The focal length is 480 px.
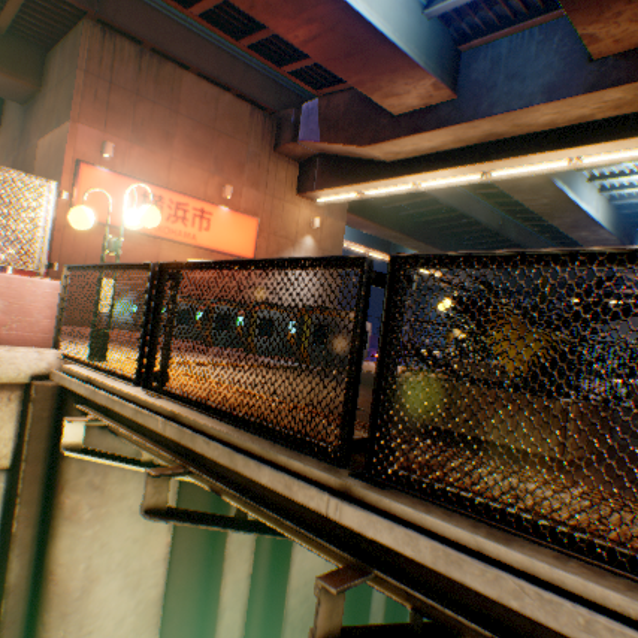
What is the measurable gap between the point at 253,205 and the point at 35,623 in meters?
15.0

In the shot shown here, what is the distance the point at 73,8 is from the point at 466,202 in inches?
924

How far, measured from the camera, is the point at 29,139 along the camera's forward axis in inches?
637

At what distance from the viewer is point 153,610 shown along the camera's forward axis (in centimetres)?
626

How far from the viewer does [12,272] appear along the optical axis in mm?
12693

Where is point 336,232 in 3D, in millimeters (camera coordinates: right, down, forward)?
(758, -3945, 21728)

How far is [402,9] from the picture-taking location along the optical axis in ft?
37.6

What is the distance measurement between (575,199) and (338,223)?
407 inches

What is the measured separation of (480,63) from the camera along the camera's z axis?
13061mm

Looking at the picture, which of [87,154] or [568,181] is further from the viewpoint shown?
[568,181]

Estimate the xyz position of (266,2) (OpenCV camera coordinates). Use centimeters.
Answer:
(-116, -688, 1027)

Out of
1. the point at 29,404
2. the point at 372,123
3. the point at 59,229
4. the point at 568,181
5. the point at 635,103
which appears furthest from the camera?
the point at 568,181

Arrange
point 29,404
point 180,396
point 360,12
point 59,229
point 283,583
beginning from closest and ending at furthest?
point 180,396
point 29,404
point 283,583
point 360,12
point 59,229

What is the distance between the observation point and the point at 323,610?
243 centimetres

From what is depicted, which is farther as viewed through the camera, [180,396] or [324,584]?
[180,396]

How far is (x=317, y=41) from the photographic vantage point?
11496 mm

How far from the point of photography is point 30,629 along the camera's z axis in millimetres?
5606

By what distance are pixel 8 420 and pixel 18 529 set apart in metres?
1.28

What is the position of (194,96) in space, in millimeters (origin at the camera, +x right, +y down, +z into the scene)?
(-4261, -7598, 16026)

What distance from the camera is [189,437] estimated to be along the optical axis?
11.6 ft

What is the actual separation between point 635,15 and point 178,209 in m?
12.7

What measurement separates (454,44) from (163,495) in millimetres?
13966
